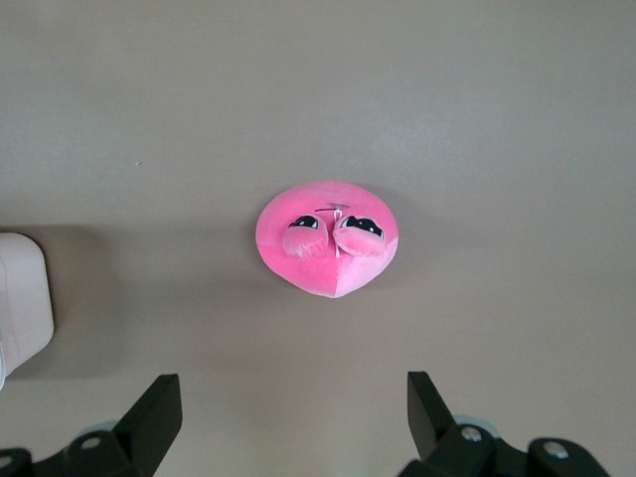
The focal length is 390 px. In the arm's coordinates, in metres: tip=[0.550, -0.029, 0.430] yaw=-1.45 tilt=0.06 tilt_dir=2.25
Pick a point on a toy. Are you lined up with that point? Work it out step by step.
Toy: pixel (328, 237)
Going straight down, the gripper lands at: (320, 256)
Gap right in the image ≈ 0.010 m
Gap up in the image ≈ 0.023 m
Image right, in the arm's axes = (cos(yaw), sin(yaw)) = (cos(-1.45), sin(-1.45)) = (0.121, -0.993)
Image up, in the arm's axes = (-sin(yaw), cos(yaw)) = (0.993, 0.121)
Move = gap right * image right + gap up * image up = 0.010 * (0.121, -0.993) + 0.023 * (0.993, 0.121) = (0.024, -0.007) m
Goal = tip + move = (0.550, -0.029) + (0.024, -0.007) = (0.574, -0.036) m
Length of the move = sqrt(0.024^2 + (-0.007)^2) = 0.025 m
Lined up (within 0.02 m)? 0.025 >= 0.02, so no
